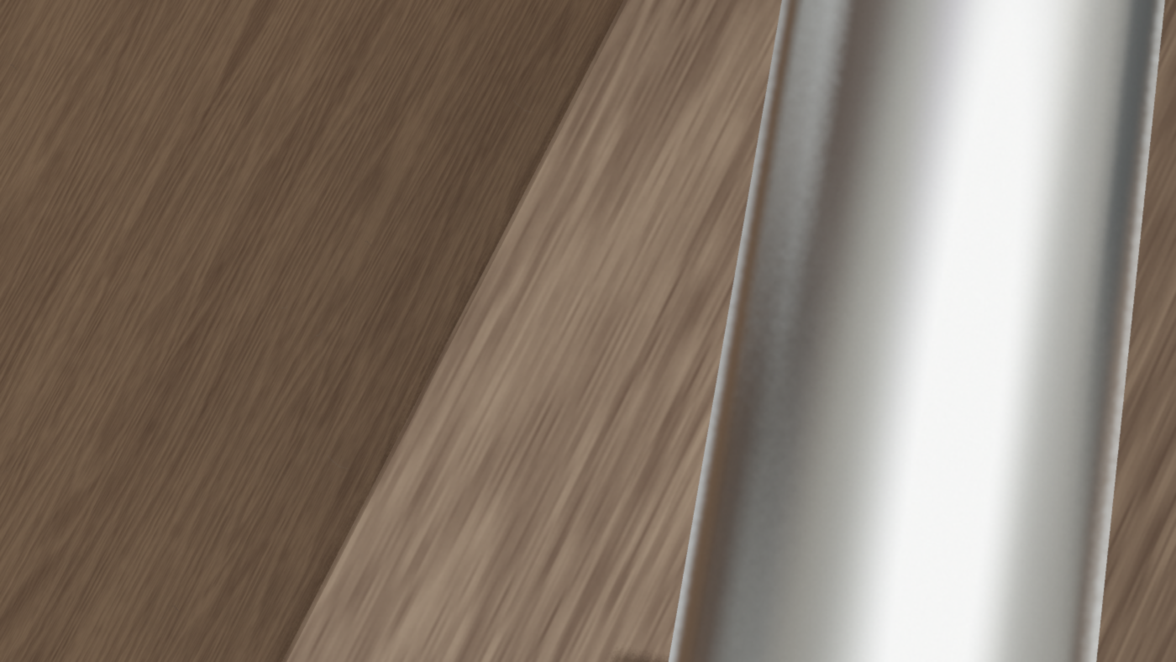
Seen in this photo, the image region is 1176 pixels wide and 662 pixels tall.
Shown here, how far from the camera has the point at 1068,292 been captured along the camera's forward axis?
279mm

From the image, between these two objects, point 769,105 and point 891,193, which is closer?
point 891,193

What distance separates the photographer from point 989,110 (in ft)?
0.929

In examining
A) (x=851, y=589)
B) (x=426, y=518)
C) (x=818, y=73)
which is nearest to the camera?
(x=851, y=589)

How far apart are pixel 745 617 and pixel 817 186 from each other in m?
0.071

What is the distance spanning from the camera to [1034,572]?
0.875 feet

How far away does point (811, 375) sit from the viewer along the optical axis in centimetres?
27.7

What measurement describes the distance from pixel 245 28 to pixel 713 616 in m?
1.342

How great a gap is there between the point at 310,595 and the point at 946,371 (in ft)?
4.128

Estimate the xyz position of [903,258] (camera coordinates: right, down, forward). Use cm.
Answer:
(4.9, -1.1, 27.7)

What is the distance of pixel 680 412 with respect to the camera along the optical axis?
761 millimetres

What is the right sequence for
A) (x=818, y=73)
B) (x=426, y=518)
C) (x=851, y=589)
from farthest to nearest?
1. (x=426, y=518)
2. (x=818, y=73)
3. (x=851, y=589)

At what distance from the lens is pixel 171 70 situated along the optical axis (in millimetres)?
1538

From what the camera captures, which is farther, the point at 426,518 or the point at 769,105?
the point at 426,518

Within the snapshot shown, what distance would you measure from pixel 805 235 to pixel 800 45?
0.123 ft

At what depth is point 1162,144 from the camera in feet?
2.563

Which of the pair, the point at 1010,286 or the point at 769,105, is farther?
the point at 769,105

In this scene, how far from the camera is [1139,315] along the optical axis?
30.33 inches

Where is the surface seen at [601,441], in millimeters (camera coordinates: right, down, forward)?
(6, 47, 759)

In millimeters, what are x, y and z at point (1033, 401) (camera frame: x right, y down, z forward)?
(68, 11, 272)

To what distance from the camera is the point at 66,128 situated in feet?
5.017

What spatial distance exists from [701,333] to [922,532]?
0.503 meters

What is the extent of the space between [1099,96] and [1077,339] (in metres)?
0.042
